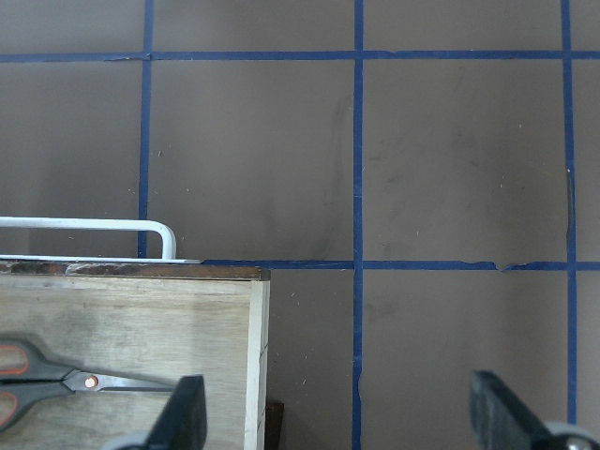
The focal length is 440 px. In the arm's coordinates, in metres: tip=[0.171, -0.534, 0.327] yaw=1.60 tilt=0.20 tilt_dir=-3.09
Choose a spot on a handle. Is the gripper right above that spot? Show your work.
Handle: pixel (144, 227)
Going straight down, the gripper lands at: (318, 306)
Offset right in the picture: about -0.138 m
Offset up in the picture: about 0.078 m
Picture right, in the arm's axes = (cos(yaw), sin(yaw)) = (cos(1.60), sin(1.60)) = (-0.029, 1.000)
Picture up, in the arm's axes = (-sin(yaw), cos(yaw)) = (-1.000, -0.029)
Move = offset right * picture right + offset up * picture up = -0.138 * (-0.029, 1.000) + 0.078 * (-1.000, -0.029) = (-0.074, -0.140) m
Goal = tip + move = (0.171, -0.534) + (-0.074, -0.140) = (0.097, -0.674) m
Distance to move = sqrt((-0.074)^2 + (-0.140)^2) = 0.158 m
Lined up (within 0.02 m)? 0.158 >= 0.02, so no
